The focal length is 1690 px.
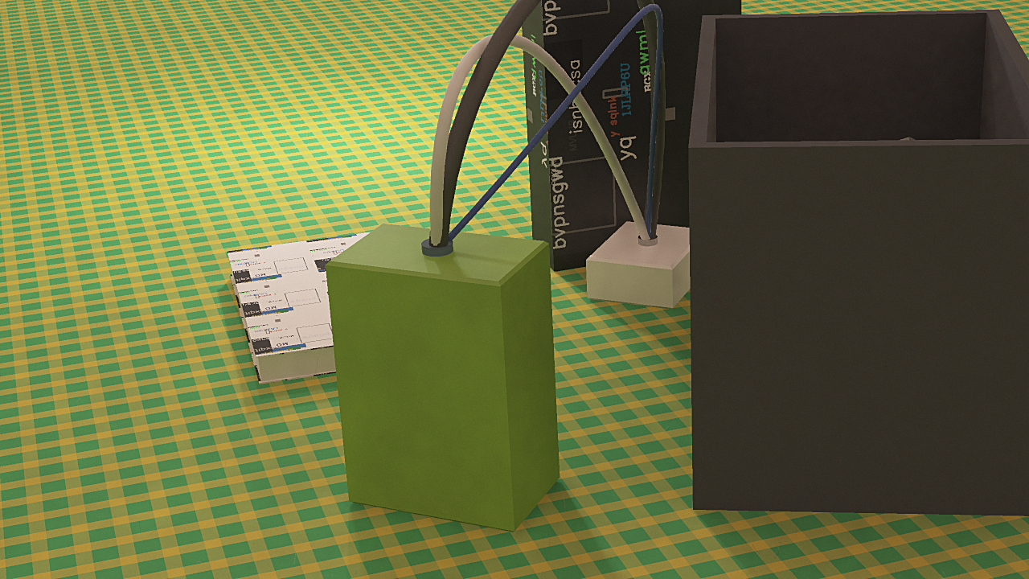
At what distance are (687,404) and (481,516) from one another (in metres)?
0.20

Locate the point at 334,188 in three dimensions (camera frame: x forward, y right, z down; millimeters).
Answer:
(1557, -166, -93)

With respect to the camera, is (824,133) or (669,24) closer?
(824,133)

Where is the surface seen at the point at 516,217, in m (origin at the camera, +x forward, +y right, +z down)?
(1.460, 0.002, -0.062)

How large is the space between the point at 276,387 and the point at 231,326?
0.12m

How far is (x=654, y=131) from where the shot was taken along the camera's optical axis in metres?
1.19

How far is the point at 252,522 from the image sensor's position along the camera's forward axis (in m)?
1.00

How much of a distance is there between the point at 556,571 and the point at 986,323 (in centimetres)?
27.0

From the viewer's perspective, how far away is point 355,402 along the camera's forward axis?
98.0 centimetres

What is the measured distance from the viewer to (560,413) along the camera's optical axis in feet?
3.63

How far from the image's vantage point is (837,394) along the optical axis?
0.94 m

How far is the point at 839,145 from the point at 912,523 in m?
0.23

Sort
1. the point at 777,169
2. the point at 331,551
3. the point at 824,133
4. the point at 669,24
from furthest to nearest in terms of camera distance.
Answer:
1. the point at 669,24
2. the point at 824,133
3. the point at 331,551
4. the point at 777,169

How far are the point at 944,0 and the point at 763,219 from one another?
1.31m

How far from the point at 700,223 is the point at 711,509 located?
176 millimetres

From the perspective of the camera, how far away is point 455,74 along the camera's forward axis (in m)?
0.90

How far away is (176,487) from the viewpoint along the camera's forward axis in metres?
1.04

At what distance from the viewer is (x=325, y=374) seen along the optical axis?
3.878 ft

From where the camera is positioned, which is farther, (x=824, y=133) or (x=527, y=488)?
(x=824, y=133)

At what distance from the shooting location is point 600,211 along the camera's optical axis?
1.33 metres

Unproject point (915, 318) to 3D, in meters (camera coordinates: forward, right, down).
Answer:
(0.920, 0.218, 0.016)

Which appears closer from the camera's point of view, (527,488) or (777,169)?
(777,169)

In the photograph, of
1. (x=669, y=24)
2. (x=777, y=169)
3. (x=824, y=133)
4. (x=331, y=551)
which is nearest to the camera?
(x=777, y=169)
